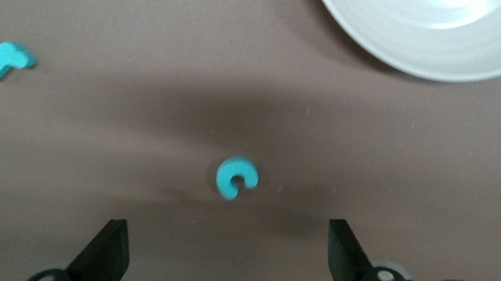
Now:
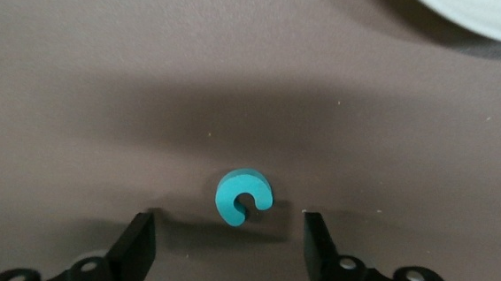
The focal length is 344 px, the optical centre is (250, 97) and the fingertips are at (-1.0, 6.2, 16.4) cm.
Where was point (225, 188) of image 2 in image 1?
[223, 171]
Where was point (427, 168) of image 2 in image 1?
[371, 159]
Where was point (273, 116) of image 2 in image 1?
[259, 118]
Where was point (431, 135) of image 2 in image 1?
[373, 136]
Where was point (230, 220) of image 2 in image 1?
[226, 195]
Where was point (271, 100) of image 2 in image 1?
[258, 106]
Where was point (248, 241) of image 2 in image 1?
[239, 211]
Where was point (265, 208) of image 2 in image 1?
[252, 186]
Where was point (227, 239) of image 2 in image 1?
[224, 209]
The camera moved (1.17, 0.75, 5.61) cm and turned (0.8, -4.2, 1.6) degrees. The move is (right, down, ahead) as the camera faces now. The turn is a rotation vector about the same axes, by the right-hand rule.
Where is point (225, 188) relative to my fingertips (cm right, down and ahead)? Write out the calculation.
Same point in image 1: (223, 171)
Lens distortion: small
Without the rotation = (223, 171) rotated by (-0.8, 4.2, -1.6) degrees = (250, 176)
Shift in x = 250 - 225 = 25 px
Pixels from centre = 250 - 250 = 0 px
Depth = (focal length × move right - pixels from centre × move ahead) / shift = (344 × 1.17 - 0 × 5.61) / 25 = (402.48 - 0) / 25 = 402.48 / 25 = 16.1 cm
Right of the camera = (x - centre x) × depth / focal length = (225 - 250) × 16.1 / 344 = -1.2 cm
Down from the camera = (y - centre y) × depth / focal length = (188 - 97) × 16.1 / 344 = 4.3 cm
Offset = (right, down, depth) - fingertips = (-1.2, 4.3, 16.1) - (-1.0, 6.2, 16.4) = (-0.2, -1.9, -0.3) cm
Between the fingers? no
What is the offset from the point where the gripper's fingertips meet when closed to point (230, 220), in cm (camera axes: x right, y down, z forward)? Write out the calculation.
Same point in image 1: (226, 195)
Lens distortion: small
Without the rotation = (226, 195) rotated by (-0.8, 4.2, -1.6) degrees = (254, 200)
Shift in x = 254 - 230 = 24 px
Pixels from centre = 254 - 250 = 4 px
Depth = (focal length × move right - pixels from centre × move ahead) / shift = (344 × 1.17 - 4 × 5.61) / 24 = (402.48 - 22.44) / 24 = 380.04 / 24 = 15.8 cm
Right of the camera = (x - centre x) × depth / focal length = (230 - 250) × 15.8 / 344 = -0.9 cm
Down from the camera = (y - centre y) × depth / focal length = (220 - 97) × 15.8 / 344 = 5.6 cm
Offset = (right, down, depth) - fingertips = (-0.9, 5.6, 15.8) - (-1.0, 6.2, 16.4) = (0.1, -0.6, -0.6) cm
Between the fingers? yes
